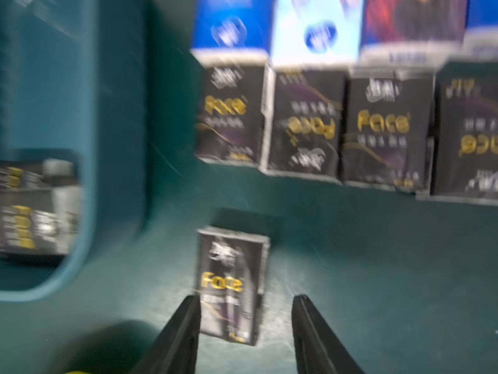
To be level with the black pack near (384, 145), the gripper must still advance 6 centimeters.
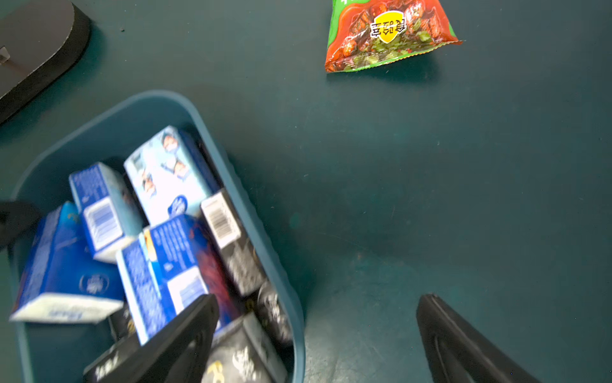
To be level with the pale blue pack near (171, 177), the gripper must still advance 10 centimeters.
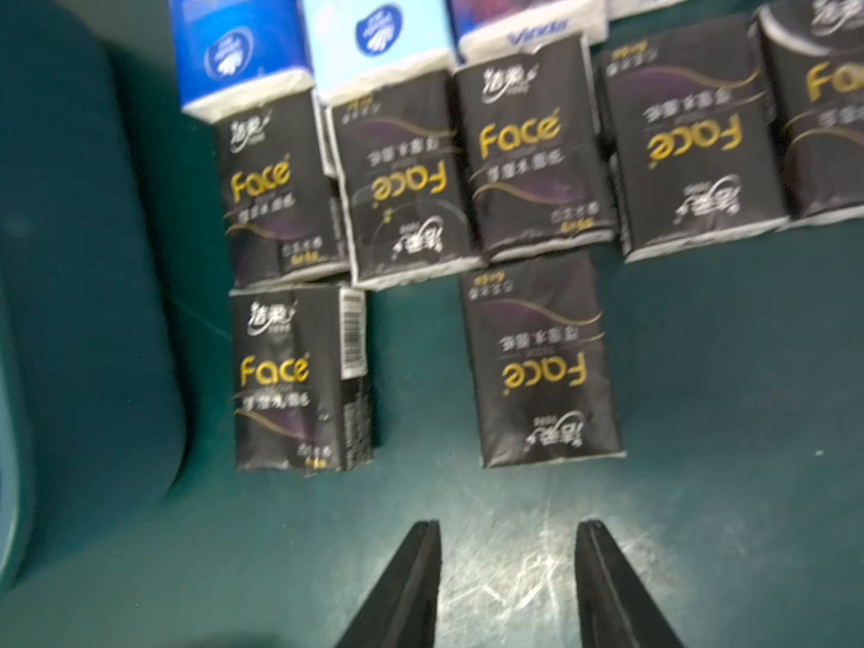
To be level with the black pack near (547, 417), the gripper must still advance 4 centimeters.
